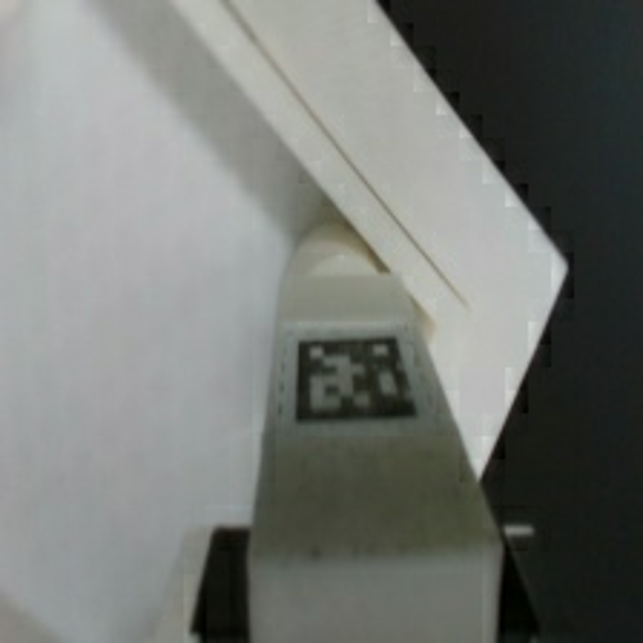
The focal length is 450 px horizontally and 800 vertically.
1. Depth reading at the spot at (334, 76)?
Estimated at 111 mm.
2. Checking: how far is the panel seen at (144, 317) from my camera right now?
Depth: 141 mm.
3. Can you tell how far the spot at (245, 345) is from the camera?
Its depth is about 145 mm.
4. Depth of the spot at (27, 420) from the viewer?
The spot at (27, 420) sits about 143 mm away.
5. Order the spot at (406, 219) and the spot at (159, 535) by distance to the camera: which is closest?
The spot at (406, 219) is in front.
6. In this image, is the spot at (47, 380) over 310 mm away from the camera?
nope
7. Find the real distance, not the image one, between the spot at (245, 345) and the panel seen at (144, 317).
Approximately 31 mm.
